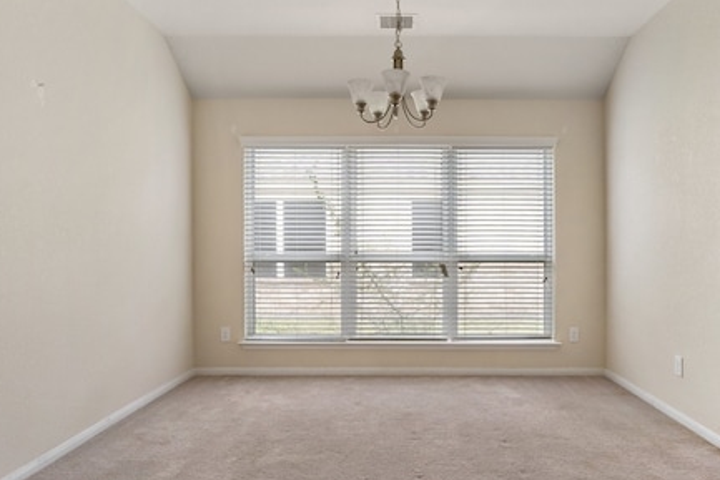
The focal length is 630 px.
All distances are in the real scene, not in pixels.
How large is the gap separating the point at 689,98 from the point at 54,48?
360cm

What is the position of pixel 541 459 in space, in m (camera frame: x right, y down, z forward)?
(0.95, 1.14, 3.23)

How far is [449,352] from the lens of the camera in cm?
541

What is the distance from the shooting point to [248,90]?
5.45 m

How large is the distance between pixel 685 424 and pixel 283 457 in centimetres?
241

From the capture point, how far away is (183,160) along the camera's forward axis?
5.35 metres

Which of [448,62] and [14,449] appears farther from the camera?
[448,62]

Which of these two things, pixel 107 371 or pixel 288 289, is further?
pixel 288 289

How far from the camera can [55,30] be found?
3.44m

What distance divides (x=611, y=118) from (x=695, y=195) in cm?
172

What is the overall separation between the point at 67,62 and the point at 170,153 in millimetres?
1520

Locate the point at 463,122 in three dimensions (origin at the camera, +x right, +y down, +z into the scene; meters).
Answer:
(0.90, -1.02, 5.44)

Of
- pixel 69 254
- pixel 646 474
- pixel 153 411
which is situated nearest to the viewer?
pixel 646 474

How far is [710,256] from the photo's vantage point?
11.3 feet

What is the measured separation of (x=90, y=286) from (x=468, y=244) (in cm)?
305

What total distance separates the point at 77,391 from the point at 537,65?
4.05 meters

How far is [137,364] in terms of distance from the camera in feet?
14.4

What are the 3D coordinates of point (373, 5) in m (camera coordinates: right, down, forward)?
(0.09, -1.57, 4.24)

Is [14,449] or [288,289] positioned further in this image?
[288,289]

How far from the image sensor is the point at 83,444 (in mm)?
3632

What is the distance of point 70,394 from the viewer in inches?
140

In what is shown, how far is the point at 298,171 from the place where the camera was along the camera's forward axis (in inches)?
219

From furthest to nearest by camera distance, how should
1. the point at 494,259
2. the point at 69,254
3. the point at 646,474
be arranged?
1. the point at 494,259
2. the point at 69,254
3. the point at 646,474
